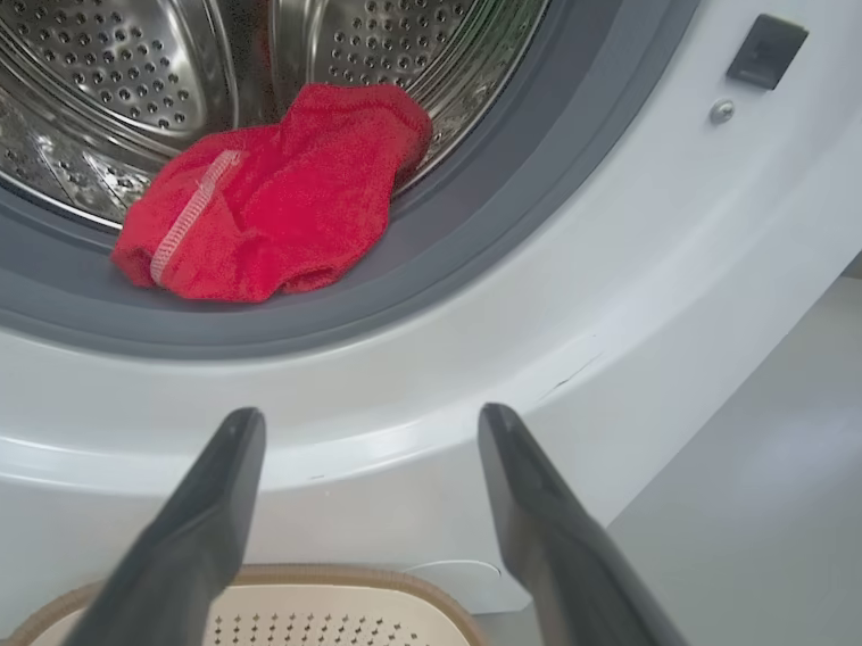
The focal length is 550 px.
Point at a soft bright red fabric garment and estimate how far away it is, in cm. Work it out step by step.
Position in the image: (260, 214)
Edges: (132, 279), (430, 128)
Span in pixels = √((430 - 132)² + (279 - 128)²) = 334 px
Real span ≈ 16.1 cm
Depth = focal length · real span / span in pixels = 550 · 16.1 / 334 = 26.5 cm
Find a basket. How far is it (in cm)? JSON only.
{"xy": [337, 643], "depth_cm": 40.9}
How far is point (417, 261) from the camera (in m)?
0.231
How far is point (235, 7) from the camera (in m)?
0.455
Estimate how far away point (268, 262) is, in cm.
25.2
